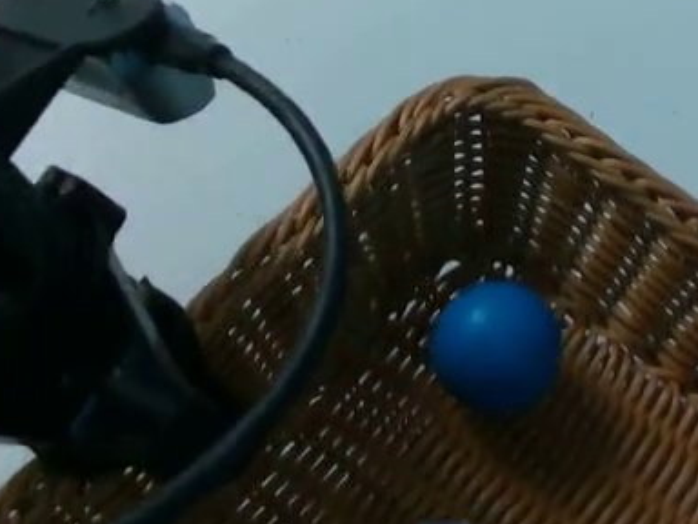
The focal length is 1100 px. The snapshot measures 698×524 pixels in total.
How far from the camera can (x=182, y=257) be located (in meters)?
0.47

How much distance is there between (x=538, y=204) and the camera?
1.420 feet

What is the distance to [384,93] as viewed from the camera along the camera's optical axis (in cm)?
50.8

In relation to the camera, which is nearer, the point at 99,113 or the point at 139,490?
the point at 139,490

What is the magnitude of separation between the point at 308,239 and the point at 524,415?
129mm

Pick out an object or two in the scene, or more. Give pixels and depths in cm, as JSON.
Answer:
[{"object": "ball", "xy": [497, 346], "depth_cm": 40.1}]

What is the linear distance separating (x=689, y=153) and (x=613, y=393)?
5.05 inches

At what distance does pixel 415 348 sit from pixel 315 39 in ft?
0.52

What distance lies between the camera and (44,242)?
277 millimetres

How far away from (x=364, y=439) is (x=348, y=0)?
0.21 meters

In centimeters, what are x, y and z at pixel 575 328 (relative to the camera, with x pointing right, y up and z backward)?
(9.4, -2.8, -45.5)

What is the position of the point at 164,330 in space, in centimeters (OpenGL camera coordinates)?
(-5.4, -2.0, -32.8)

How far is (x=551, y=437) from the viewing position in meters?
0.44

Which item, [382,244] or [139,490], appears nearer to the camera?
[139,490]

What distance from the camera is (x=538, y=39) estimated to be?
1.717 feet

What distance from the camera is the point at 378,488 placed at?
0.43m

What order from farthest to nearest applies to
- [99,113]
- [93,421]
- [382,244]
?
[99,113]
[382,244]
[93,421]

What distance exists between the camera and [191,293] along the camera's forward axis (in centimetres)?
46.6
